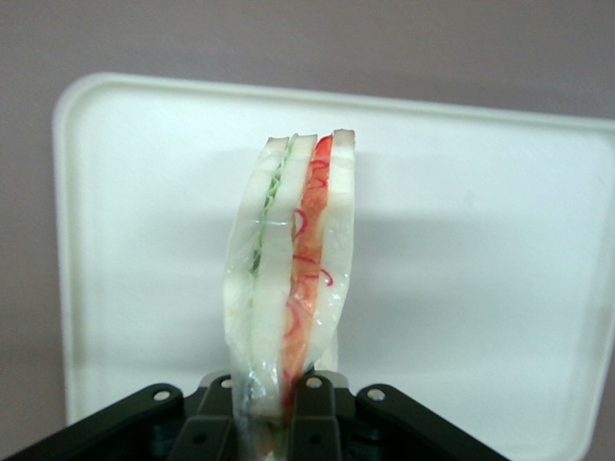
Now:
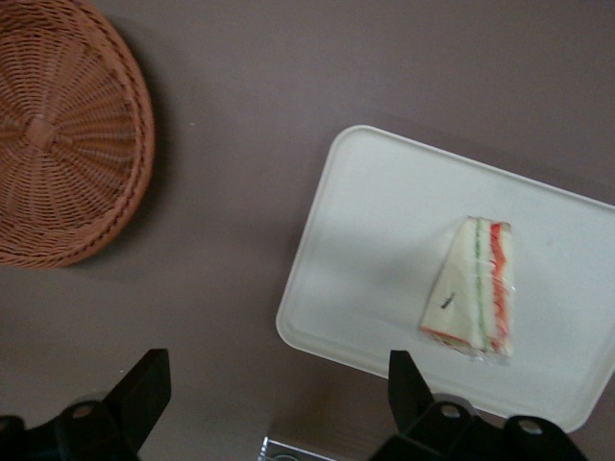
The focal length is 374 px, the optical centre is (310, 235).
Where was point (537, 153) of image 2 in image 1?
[411, 65]
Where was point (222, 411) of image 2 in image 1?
out of view
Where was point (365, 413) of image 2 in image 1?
out of view
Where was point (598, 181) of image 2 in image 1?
[512, 91]
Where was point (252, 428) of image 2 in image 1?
out of view
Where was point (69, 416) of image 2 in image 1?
on the gripper
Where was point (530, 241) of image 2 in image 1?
[441, 208]
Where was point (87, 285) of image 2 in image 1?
out of view
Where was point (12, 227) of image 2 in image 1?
out of view
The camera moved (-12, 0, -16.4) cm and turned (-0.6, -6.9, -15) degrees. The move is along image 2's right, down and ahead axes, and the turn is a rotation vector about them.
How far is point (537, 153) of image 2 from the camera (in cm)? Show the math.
Same point in image 1: (411, 65)
Lens distortion: small
With the camera's turn undone = (411, 65) rotated by (0.6, 6.9, 15) degrees = (505, 92)
Disparity in y = 92 - 153 = -61 px
Pixels from centre = 92 - 235 = -143 px
Depth = (focal length * move down - pixels from centre * move ahead) / disparity = (374 * 0 - (-143) * (-16.4)) / (-61) = (0 - 2345.2) / (-61) = -2345.2 / (-61) = 38.4 cm
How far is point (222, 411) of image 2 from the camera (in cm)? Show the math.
Same point in image 1: out of view, so can't triangulate
Depth: about 47.6 cm
